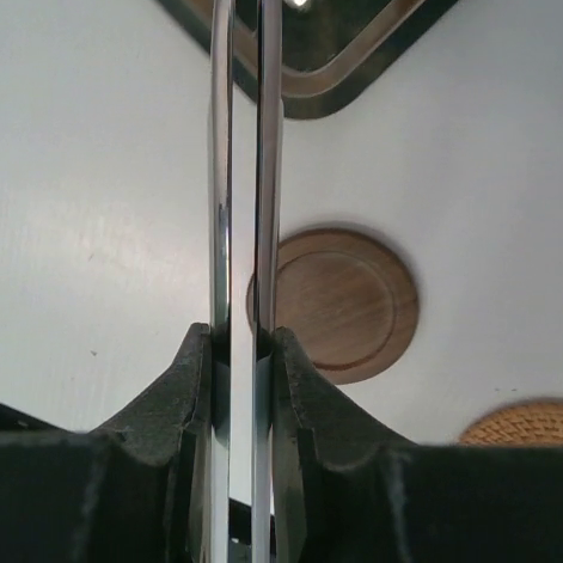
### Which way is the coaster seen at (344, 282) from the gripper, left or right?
Right.

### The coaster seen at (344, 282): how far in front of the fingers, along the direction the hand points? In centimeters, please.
About 8.2cm.

